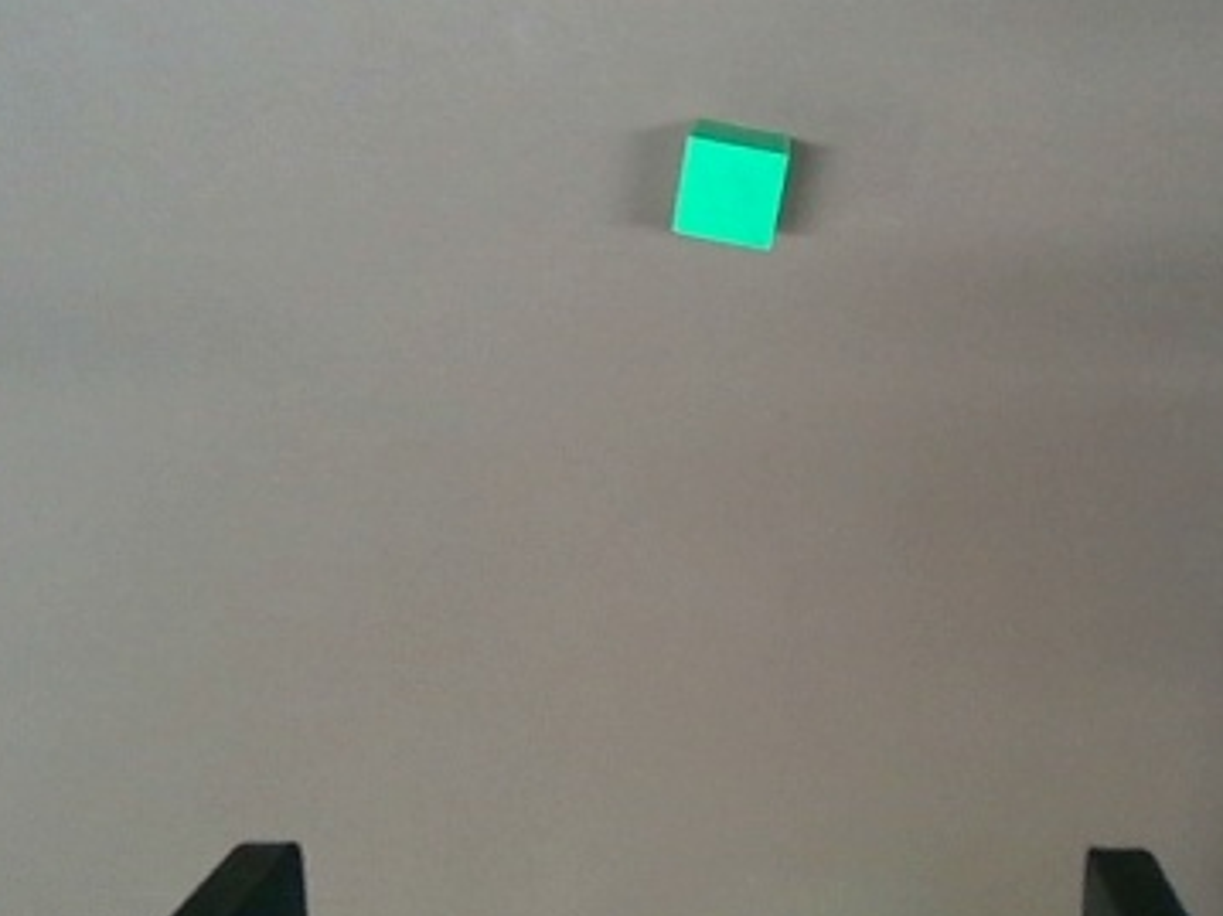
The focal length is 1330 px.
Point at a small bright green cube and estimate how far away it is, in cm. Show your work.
Location: (737, 165)
Edge pixels: (683, 175), (780, 194)
Size in the image = √((780 - 683)² + (194 - 175)²) = 99 px
Actual size ≈ 3.4 cm
Depth = focal length · actual size / size in the image = 1330 · 3.4 / 99 = 45.7 cm
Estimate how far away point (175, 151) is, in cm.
48.1
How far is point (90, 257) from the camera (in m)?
0.498
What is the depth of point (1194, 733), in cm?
57.1
